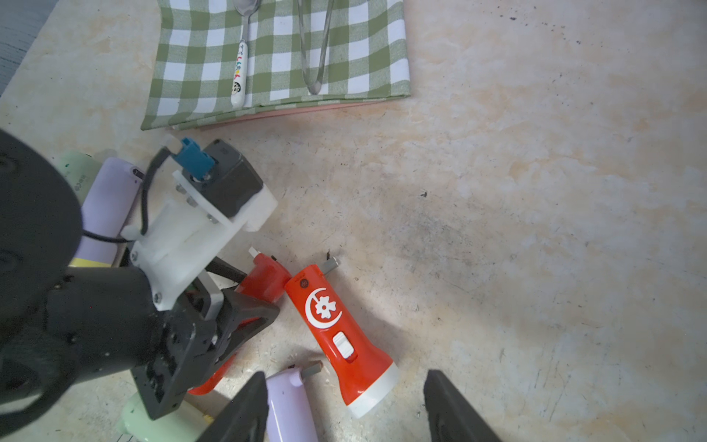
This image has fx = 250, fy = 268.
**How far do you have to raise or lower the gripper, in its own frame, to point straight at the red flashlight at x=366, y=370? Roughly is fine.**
Down by 8 centimetres

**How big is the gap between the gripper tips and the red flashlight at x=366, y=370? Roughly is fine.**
About 10 centimetres

